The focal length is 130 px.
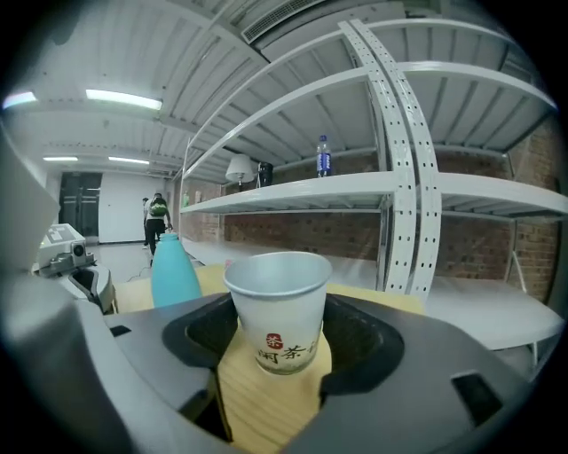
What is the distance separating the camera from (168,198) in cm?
444.7

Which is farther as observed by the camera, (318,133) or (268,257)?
(318,133)

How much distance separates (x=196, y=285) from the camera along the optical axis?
0.564ft

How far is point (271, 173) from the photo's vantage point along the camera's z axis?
2.280ft

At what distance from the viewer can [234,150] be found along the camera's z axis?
2.936ft

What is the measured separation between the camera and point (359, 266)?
2.312 feet

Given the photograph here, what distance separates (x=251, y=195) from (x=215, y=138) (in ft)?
4.198

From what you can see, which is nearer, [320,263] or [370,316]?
[370,316]

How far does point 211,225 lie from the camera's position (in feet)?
7.116

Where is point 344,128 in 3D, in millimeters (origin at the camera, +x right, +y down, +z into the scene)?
(357, -560, 606)

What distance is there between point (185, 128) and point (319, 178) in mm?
3121

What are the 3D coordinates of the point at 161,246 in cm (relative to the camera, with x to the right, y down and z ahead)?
(-16.6, 2.6, 15.1)

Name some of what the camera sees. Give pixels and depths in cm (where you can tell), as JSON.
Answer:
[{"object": "cup", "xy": [279, 318]}, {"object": "container", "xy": [175, 271], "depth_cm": 15.0}]

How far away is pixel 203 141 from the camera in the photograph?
1.274m

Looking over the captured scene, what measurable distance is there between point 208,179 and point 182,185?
333 millimetres

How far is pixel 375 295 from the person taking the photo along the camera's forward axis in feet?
0.819

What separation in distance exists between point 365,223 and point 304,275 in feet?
3.031

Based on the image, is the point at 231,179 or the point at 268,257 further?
the point at 231,179
